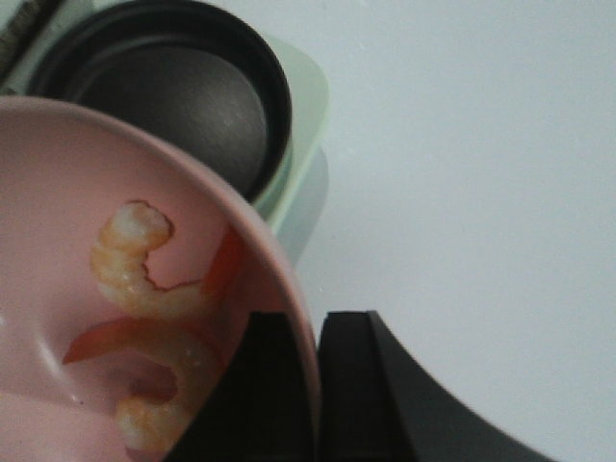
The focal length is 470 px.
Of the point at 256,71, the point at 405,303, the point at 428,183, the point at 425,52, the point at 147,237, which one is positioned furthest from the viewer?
the point at 425,52

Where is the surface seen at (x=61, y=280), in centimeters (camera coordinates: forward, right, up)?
(15.8, -8.1, -2.0)

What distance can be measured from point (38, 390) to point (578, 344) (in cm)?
33.7

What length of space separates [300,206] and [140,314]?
214 mm

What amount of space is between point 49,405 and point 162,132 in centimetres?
19.9

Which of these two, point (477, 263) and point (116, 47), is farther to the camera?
point (477, 263)

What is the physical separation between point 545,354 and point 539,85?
22.2cm

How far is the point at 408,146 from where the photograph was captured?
1.255 feet

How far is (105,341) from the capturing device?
6.29 inches

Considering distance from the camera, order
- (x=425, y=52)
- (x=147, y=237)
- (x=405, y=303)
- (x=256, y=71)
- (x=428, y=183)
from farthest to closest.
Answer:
(x=425, y=52), (x=428, y=183), (x=405, y=303), (x=256, y=71), (x=147, y=237)

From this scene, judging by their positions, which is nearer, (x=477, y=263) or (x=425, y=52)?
(x=477, y=263)

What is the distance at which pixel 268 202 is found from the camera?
0.987 feet

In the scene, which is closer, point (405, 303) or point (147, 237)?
point (147, 237)

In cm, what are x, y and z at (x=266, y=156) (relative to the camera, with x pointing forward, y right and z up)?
(30.3, -2.5, 4.1)

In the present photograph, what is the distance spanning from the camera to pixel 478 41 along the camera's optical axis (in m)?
0.415

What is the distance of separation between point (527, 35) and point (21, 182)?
0.422 m

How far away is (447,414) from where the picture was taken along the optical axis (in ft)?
0.246

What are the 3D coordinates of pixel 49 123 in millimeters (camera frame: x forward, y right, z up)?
(126, -67, 25)

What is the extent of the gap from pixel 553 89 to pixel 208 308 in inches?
14.69

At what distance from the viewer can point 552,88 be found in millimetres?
404

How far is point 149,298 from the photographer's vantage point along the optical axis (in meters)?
0.159

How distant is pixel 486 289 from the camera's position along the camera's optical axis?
0.350 m

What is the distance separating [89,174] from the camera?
141mm
